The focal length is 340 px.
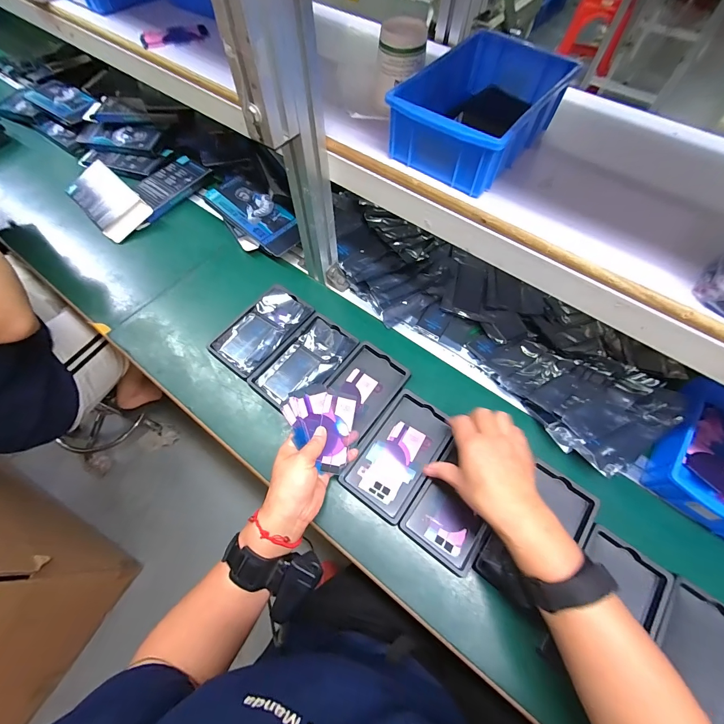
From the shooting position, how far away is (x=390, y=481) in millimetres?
444

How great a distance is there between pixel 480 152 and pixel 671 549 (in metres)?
0.549

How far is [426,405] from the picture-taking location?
47.9cm

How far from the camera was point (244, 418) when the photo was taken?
48.5cm

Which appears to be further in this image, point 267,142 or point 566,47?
point 566,47

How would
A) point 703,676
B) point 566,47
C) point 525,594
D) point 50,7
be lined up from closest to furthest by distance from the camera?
point 525,594
point 703,676
point 50,7
point 566,47

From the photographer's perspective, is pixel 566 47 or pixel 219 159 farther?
pixel 566 47

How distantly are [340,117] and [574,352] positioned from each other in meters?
0.464

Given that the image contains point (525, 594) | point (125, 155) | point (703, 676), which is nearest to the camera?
point (525, 594)

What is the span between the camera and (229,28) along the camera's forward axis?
28.1 centimetres

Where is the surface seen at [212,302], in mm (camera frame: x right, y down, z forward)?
(-253, -100, 570)

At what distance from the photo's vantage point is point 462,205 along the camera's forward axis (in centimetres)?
36.1

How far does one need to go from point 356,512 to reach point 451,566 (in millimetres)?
128

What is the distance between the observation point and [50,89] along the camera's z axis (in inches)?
29.56

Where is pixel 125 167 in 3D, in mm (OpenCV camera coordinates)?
(-495, -407, 705)

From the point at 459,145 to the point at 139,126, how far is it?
74.1 cm

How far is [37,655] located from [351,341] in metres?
1.013

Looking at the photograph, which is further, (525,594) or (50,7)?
(50,7)

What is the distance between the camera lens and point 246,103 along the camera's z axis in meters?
0.327

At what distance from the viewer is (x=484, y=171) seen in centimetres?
32.9

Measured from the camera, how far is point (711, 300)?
0.291 m

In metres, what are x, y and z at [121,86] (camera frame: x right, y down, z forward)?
(-0.536, -0.615, 0.753)

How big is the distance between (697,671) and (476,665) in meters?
0.230
